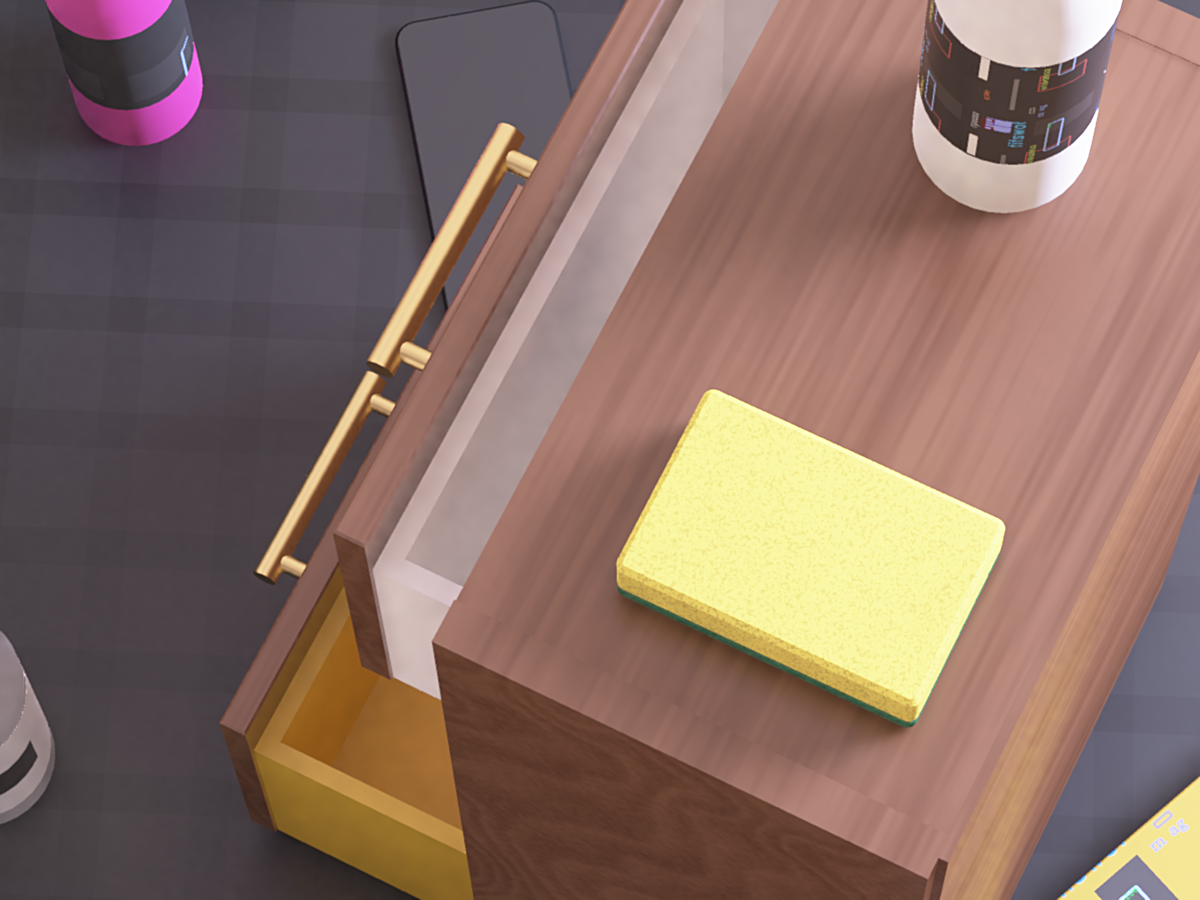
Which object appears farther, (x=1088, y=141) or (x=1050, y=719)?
(x=1050, y=719)

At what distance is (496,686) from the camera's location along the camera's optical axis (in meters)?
1.462

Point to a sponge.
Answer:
(809, 558)

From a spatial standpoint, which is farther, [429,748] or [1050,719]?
[429,748]

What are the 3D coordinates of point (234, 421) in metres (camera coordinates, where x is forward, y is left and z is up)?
(2.037, 0.166, 0.013)

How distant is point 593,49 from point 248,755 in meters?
0.428

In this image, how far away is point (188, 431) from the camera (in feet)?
6.679

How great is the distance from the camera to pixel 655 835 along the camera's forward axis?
5.042 feet

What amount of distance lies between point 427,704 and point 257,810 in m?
0.093

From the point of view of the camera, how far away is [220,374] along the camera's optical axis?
2.045 meters

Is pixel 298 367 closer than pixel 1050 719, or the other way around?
pixel 1050 719

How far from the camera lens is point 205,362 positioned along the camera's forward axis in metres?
2.047

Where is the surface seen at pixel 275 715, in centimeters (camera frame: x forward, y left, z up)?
(184.5, 13.3, -10.9)

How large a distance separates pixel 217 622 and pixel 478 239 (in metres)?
0.215

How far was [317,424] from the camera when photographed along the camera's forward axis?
2.036 m

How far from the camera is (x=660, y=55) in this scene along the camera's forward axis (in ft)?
5.157

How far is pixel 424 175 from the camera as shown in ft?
6.786

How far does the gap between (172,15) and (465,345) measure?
0.533 meters
